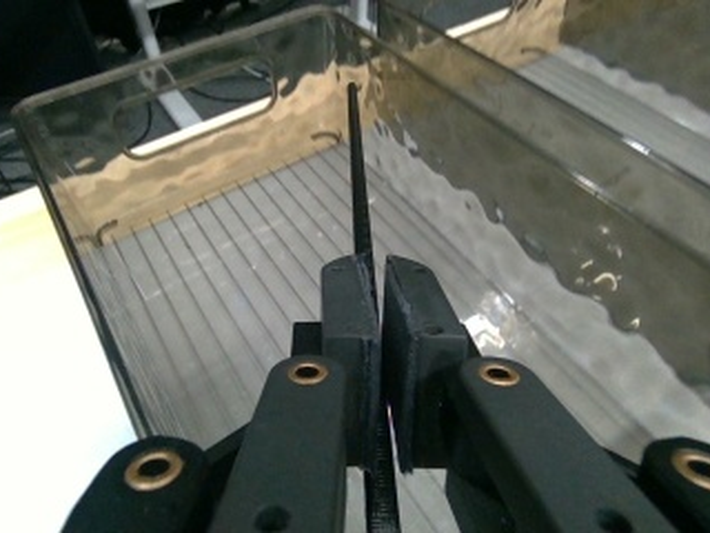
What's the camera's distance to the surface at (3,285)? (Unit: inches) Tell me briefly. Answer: Depth: 9.0 inches.
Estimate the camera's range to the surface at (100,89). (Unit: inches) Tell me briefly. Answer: 8.0 inches from the camera.
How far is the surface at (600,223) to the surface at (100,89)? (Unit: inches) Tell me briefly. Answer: roughly 8.1 inches
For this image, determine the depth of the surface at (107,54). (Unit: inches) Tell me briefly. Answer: Maybe 62.8 inches.
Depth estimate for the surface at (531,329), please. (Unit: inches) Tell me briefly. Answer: Close to 8.4 inches.
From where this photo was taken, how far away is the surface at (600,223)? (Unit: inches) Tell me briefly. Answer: 6.5 inches or so.
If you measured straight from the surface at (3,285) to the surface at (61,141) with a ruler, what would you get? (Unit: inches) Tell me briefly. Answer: About 3.1 inches.
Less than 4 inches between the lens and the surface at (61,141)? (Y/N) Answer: N
